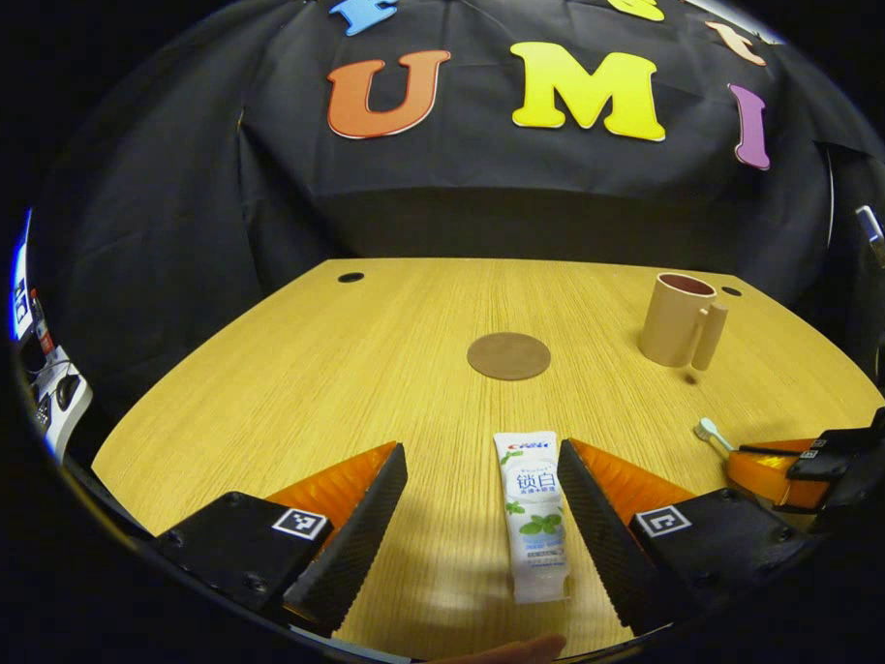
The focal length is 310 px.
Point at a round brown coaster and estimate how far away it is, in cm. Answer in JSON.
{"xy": [508, 355], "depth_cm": 31.8}
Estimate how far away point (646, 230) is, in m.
0.589
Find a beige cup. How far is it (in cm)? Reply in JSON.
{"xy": [685, 323], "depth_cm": 26.2}
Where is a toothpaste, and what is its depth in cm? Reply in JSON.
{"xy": [525, 449], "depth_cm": 19.0}
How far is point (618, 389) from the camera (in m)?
0.265
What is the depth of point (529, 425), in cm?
22.7
